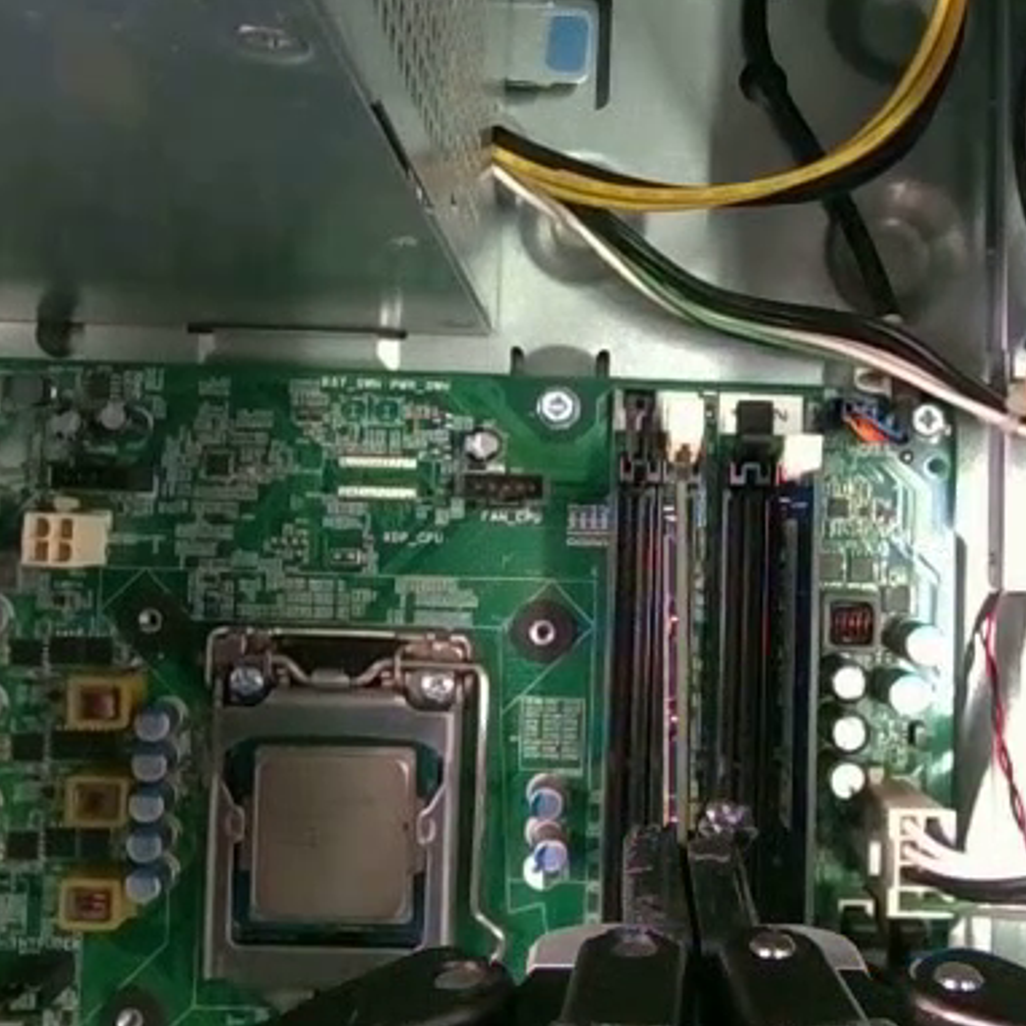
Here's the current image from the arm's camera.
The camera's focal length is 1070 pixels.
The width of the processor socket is 3.0 centimeters.
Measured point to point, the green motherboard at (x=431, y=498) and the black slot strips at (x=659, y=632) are 5.1 centimeters apart.
